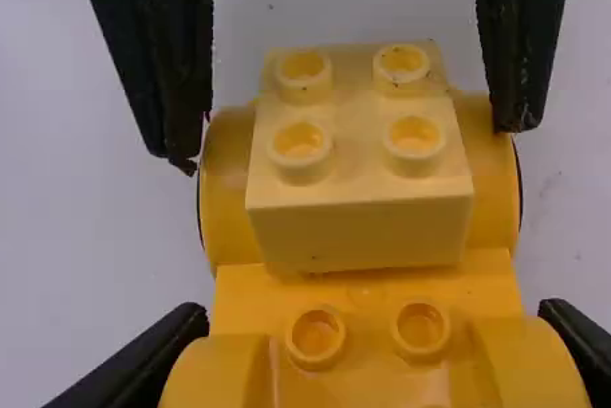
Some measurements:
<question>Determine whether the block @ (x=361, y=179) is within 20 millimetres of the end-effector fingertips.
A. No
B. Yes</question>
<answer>A. No</answer>
